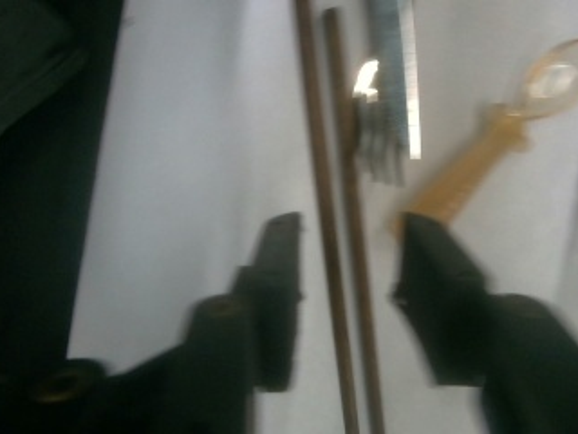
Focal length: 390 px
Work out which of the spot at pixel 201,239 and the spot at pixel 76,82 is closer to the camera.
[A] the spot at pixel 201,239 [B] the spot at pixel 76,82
A
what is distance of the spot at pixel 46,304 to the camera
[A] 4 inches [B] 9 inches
B
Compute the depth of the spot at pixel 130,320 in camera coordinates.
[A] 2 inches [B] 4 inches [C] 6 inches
C
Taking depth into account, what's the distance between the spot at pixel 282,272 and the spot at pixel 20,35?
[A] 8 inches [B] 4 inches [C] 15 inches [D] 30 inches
A
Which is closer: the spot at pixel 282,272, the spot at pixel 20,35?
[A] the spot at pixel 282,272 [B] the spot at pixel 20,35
A
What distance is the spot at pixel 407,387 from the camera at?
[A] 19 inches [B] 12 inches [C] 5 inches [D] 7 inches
D
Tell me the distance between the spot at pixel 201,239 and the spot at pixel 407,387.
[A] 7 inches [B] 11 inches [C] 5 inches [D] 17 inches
C
